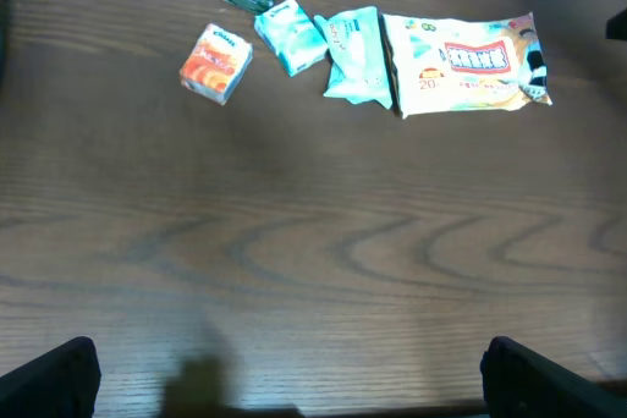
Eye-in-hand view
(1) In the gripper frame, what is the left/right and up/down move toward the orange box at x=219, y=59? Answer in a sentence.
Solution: To center the orange box at x=219, y=59 on the tool axis, the gripper moves 0.071 m left and 0.041 m up.
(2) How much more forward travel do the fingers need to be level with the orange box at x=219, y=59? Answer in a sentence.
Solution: The axial distance from the jaws to the orange box at x=219, y=59 is 0.377 m.
